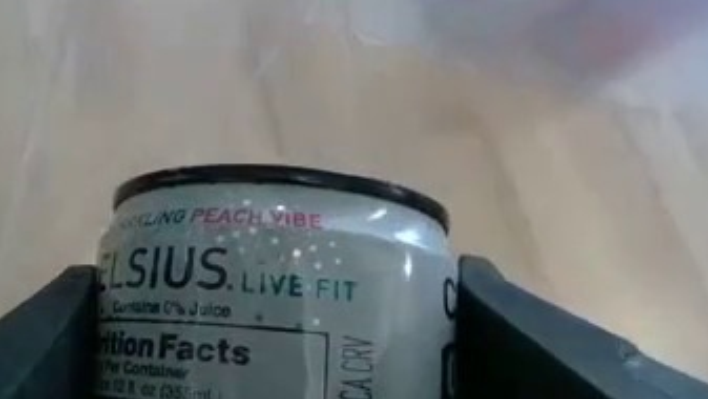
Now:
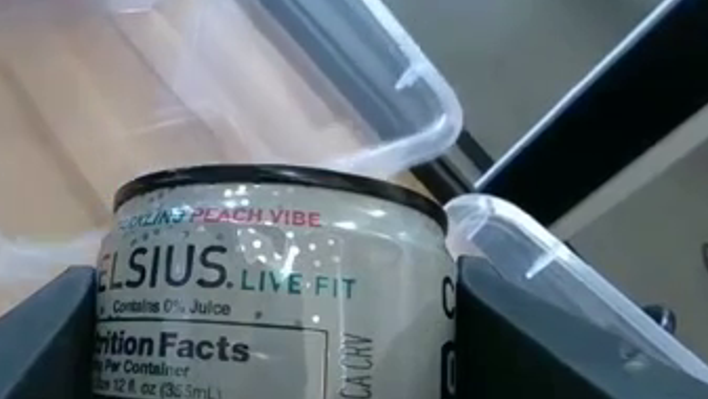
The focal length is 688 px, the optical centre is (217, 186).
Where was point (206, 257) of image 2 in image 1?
moved
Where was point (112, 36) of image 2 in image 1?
[614, 147]
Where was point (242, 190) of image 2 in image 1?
moved
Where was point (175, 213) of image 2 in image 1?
moved
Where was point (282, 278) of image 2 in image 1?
moved
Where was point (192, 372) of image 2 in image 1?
moved
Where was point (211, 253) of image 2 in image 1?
moved
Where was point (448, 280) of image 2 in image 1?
on the gripper
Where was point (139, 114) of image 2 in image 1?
[641, 283]
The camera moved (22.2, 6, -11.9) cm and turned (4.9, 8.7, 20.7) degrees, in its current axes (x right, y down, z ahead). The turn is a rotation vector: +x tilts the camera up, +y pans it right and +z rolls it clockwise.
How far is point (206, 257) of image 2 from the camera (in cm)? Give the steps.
Match in image 1: it moved, so can't triangulate
Depth by eye ≈ 8.6 cm
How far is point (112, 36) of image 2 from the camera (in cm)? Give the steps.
Match in image 1: (614, 147)
Lens distortion: small
With the camera's turn undone = (614, 147) rotated by (-4.9, -8.7, -20.7) degrees = (459, 96)
Disparity in x = 459 − 112 = 347 px
Pixels from centre = 459 − 217 = 242 px
Depth = (focal length × move right − pixels from centre × move ahead) ÷ disparity = (688 × 22.2 − 242 × (-11.9)) ÷ 347 = (15273.6 − (-2879.8)) ÷ 347 = 18153.4 ÷ 347 = 52.3 cm
